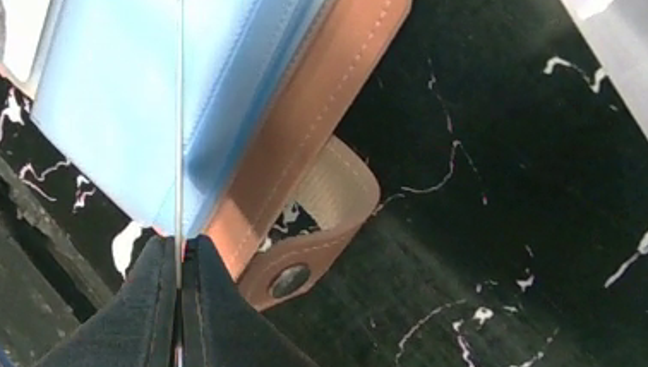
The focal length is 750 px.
i need the depth for the spot at x=539, y=220
(in centimetres) Answer in JSON.
=> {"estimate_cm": 15.9}
Estimate the real-world distance between the spot at x=14, y=254 and the spot at x=129, y=259. (in centimetres) Answer in JSON.
=> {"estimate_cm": 7.4}
Which one's further back, the spot at x=187, y=124 or the spot at x=14, y=254? Answer in JSON.
=> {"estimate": "spot at x=14, y=254"}
Which is nearer in depth, the spot at x=496, y=72 or the spot at x=129, y=259? Answer in JSON.
=> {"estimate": "spot at x=496, y=72"}
ok so the spot at x=290, y=141 and the spot at x=9, y=270, which one is further away from the camera in this shot
Answer in JSON.
=> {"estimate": "spot at x=9, y=270"}
need distance the spot at x=9, y=270 to the spot at x=290, y=141
(in centimetres) Answer in JSON.
=> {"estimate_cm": 18.0}
